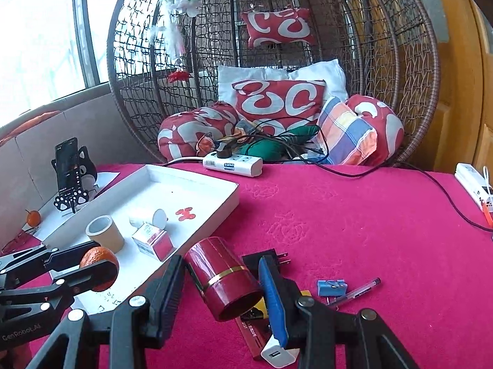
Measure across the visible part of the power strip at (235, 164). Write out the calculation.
True span ≈ 13.7 cm
Opposite edges: (202, 159), (262, 168)
Span in pixels = √((262 - 202)² + (168 - 159)²) = 61 px
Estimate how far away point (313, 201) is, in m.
0.350
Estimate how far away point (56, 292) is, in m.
0.107
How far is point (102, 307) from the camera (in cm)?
23.7
